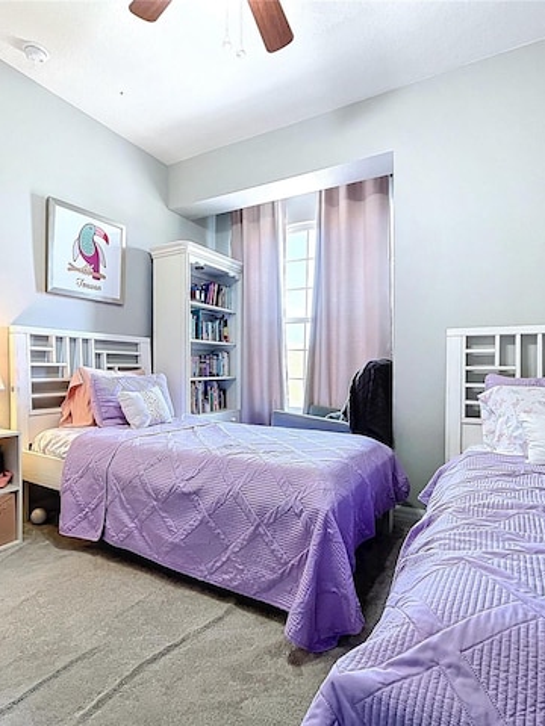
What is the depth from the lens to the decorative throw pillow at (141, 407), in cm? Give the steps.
Edges: (121, 410), (167, 402)
Real span across the view ≈ 29.6 cm
Span in pixels = √((167 - 121)² + (410 - 402)²) = 47 px
Focal length ≈ 420 px
Depth = focal length × real span / span in pixels = 420 × 29.6 / 47 = 264.5 cm
